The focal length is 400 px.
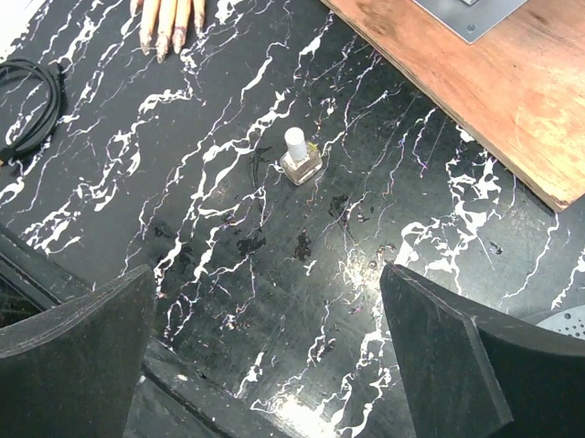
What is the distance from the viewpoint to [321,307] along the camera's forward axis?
35.1 cm

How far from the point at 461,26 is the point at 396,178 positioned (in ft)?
0.556

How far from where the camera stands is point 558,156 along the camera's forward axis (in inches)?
13.73

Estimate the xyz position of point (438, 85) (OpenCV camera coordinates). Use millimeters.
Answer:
(139, -128, 386)

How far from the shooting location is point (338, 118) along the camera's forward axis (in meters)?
0.405

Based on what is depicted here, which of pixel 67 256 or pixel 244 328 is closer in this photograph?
pixel 244 328

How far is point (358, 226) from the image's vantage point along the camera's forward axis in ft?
1.209

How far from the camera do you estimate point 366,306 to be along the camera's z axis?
1.136ft

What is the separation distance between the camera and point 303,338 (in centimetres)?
34.6

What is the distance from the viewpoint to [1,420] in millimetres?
71

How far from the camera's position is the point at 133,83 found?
459 mm

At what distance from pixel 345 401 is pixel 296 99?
0.294 m

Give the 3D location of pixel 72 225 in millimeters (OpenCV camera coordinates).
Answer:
(-237, 7, 414)

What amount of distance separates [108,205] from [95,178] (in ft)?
0.129

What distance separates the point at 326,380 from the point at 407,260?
12.5 cm

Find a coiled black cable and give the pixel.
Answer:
(5,100)

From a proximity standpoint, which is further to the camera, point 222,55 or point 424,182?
point 222,55

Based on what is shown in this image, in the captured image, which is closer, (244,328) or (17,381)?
(17,381)
